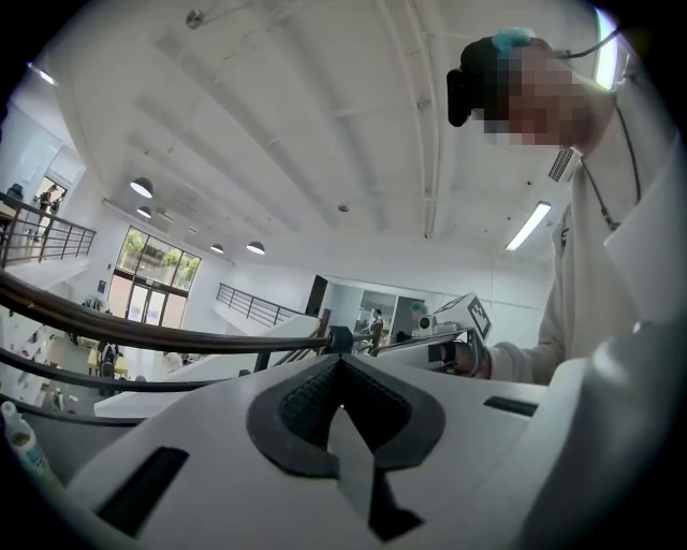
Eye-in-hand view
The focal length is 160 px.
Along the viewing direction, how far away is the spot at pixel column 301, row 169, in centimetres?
Approx. 347.3 centimetres.

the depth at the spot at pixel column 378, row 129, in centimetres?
Approx. 218.1 centimetres.

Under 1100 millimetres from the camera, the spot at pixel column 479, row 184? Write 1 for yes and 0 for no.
0

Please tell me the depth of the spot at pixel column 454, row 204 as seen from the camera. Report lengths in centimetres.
Approx. 305.3 centimetres.

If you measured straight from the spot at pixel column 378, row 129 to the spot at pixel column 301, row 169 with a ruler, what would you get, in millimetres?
Approx. 2065 millimetres.

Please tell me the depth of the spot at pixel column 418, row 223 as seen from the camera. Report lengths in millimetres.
Approx. 4129 millimetres.

